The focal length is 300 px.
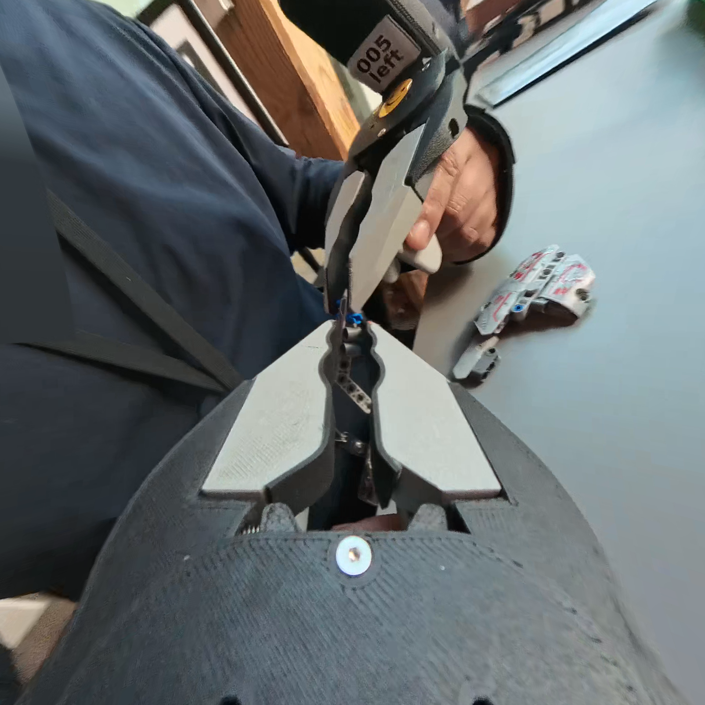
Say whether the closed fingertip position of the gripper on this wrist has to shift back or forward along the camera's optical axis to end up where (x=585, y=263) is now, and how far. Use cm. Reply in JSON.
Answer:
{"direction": "forward", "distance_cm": 2.9}

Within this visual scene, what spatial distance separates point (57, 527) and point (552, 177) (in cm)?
43.8

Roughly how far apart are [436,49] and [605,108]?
0.779 ft

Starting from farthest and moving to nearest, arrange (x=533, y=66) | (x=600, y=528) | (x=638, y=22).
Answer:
(x=533, y=66), (x=638, y=22), (x=600, y=528)

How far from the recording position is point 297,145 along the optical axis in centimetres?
86.3

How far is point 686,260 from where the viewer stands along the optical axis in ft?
0.542

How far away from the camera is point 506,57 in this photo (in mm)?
534

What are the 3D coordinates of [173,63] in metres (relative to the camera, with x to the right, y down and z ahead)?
(-0.158, -0.256, 0.261)

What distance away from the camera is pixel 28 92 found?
0.588ft

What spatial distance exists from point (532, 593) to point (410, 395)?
5.1 cm

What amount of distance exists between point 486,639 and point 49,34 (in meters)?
0.371

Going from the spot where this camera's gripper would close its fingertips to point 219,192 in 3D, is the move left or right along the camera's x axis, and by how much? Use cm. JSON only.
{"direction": "left", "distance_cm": 10.9}

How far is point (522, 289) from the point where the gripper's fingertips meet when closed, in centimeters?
12.1

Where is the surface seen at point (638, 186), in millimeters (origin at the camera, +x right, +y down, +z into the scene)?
(206, -120, 213)

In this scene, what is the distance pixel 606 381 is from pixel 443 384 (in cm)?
11.5

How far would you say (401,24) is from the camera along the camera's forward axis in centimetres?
16.2

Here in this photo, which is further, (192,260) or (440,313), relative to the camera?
(440,313)

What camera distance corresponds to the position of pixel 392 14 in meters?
0.157

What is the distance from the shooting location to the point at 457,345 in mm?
212

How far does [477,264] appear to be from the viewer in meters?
0.251

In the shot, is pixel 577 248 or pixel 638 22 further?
pixel 638 22

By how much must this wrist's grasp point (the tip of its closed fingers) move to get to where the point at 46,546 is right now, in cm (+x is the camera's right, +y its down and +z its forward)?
(-16.2, 11.7, 0.5)

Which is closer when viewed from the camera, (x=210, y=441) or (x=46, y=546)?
(x=210, y=441)

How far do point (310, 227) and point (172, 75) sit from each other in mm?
179

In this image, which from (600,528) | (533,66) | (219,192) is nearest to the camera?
(600,528)

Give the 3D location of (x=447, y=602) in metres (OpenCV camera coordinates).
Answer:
(0.014, 0.038, 0.045)

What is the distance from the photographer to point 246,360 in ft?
0.734
